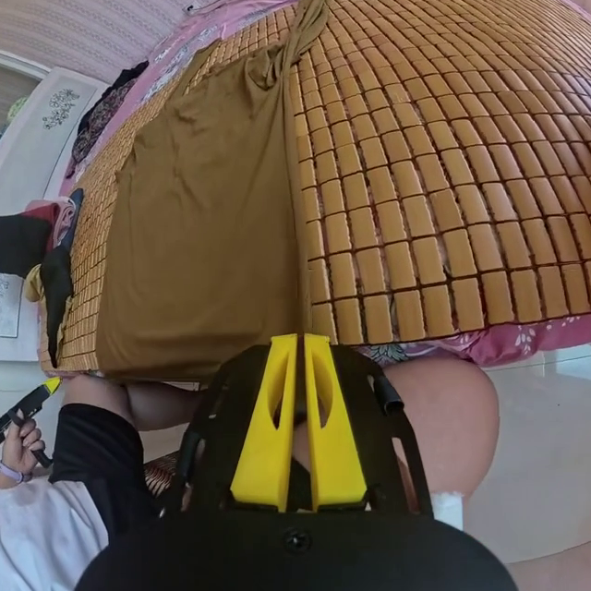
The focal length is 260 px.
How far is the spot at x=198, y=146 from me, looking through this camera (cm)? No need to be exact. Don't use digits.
Thirty-eight centimetres

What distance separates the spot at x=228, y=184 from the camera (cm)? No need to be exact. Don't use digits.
Thirty-one centimetres

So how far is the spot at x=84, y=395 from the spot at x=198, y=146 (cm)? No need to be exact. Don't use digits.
Fifty-five centimetres

